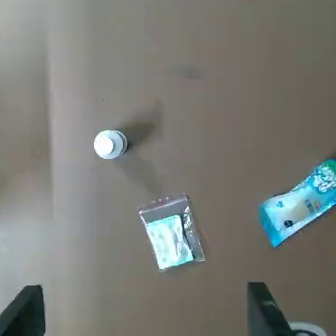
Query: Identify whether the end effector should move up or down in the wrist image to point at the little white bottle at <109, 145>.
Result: I'd say up.
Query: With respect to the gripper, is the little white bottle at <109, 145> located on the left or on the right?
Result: Left, I think.
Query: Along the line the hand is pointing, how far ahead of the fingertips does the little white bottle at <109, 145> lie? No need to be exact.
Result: Around 373 mm forward.
